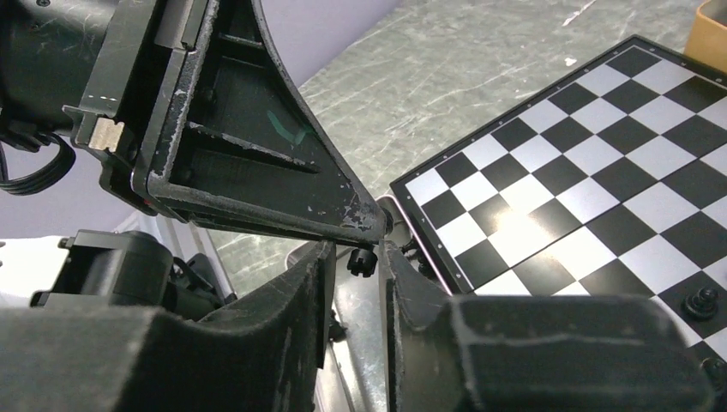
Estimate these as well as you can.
1. I want to know how far the point at (23, 102) is from the camera. Tell me briefly.
About 12.2 centimetres.
2. What's the camera's distance to the point at (560, 104)? Tell me briefly.
It's roughly 34.7 centimetres from the lens.
3. Give the 3D distance separating the point at (355, 100) and the point at (23, 102). Tell me briefly.
It comes to 41.3 centimetres.
4. Under 12 centimetres from the camera, the point at (681, 207)? Write 1 for yes and 0 for no.
0
5. Is the point at (615, 197) located more distant from the camera compared to the point at (448, 118)? Write 1 for yes and 0 for no.
0
6. Now find how far the point at (615, 197) is from the point at (146, 157). Tell me briefly.
Around 30.3 centimetres.
7. The point at (681, 207) from the point at (448, 118), distance? Tell me briefly.
The distance is about 23.0 centimetres.
